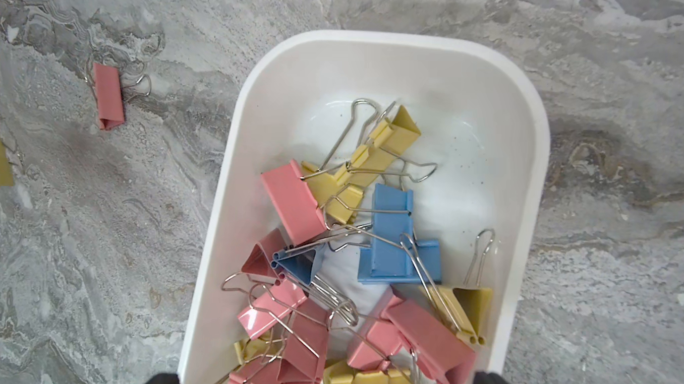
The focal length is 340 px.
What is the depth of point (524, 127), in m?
0.159
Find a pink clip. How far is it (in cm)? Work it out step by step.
Position in the image: (289, 192)
Edge pixels: (278, 168), (311, 237)
Apparent size = sqrt((311 - 278)**2 + (237 - 168)**2) = 76 px
True size ~ 4.9 cm
Distance = focal length * true size / apparent size = 340 * 4.9 / 76 = 21.9 cm
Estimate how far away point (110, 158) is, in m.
0.320
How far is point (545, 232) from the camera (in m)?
0.203
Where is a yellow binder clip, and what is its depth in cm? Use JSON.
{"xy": [467, 301], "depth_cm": 17.8}
